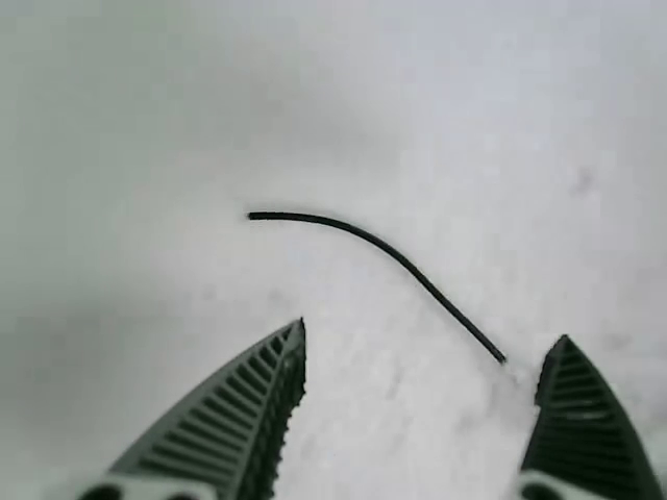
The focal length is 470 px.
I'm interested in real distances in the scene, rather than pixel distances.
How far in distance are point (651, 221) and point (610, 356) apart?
0.195 ft

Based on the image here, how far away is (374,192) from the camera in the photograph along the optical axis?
19.9cm

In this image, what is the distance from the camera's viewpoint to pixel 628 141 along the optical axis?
0.195 metres

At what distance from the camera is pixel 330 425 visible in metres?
0.207

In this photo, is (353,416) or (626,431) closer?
(626,431)

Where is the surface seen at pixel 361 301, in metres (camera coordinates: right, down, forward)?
(0.012, 0.021, 0.203)

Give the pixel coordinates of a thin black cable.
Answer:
[387,249]

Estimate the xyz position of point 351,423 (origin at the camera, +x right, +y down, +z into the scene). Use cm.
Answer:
(0.8, 7.5, 20.7)

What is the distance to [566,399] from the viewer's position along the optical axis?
94mm

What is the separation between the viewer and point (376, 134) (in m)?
0.198

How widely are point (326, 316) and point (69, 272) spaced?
0.116m

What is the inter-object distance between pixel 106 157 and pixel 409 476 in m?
0.192

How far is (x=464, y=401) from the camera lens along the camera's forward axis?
0.205 metres

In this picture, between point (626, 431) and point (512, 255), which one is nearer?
point (626, 431)

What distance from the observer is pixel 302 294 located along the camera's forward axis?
0.203m

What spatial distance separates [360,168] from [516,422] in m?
0.129

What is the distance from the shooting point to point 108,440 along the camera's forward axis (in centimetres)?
21.3
